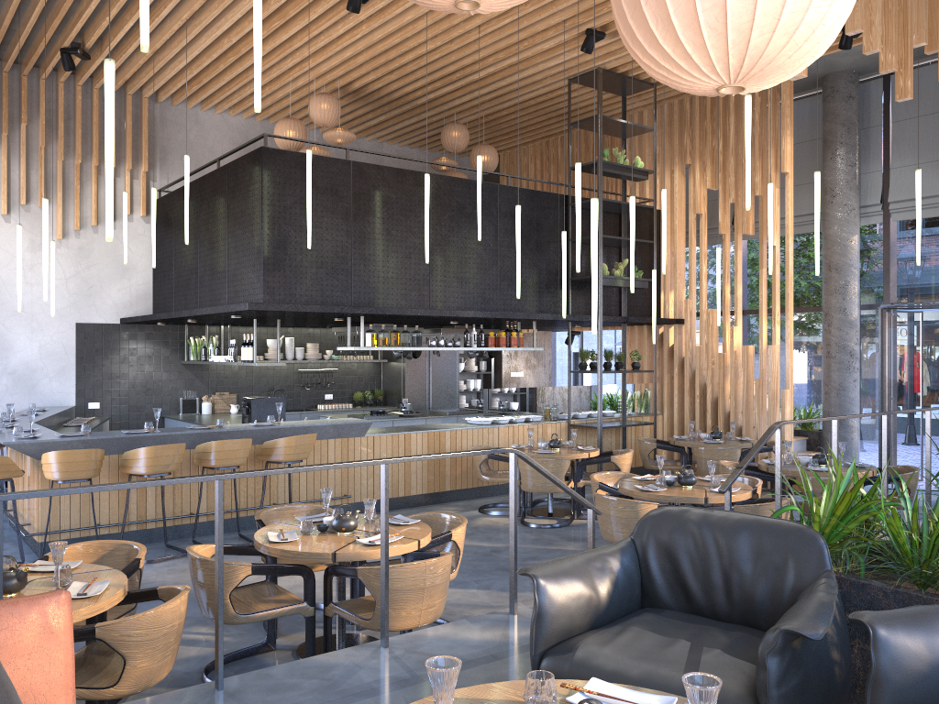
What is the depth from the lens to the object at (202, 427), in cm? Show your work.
Opposite edges: (185, 427), (216, 427)
Real span across the view: about 32.1 cm
Span in the image = 216 - 185 = 31 px
Focal length: about 810 px
Depth = focal length * real span / span in the image = 810 * 32.1 / 31 = 838.7 cm
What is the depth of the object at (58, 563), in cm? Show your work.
Opposite edges: (56, 541), (60, 587)
Real span across the view: about 21.9 cm
Span in the image = sqrt((60 - 56)^2 + (587 - 541)^2) = 46 px
Depth = focal length * real span / span in the image = 810 * 21.9 / 46 = 385.6 cm
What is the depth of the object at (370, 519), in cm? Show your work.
Opposite edges: (369, 498), (369, 535)
Real span across the view: about 22.3 cm
Span in the image = 535 - 498 = 37 px
Depth = focal length * real span / span in the image = 810 * 22.3 / 37 = 488.2 cm
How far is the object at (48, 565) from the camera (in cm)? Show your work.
Opposite edges: (21, 566), (78, 566)
Real span across the view: about 29.6 cm
Span in the image = 78 - 21 = 57 px
Depth = focal length * real span / span in the image = 810 * 29.6 / 57 = 420.6 cm
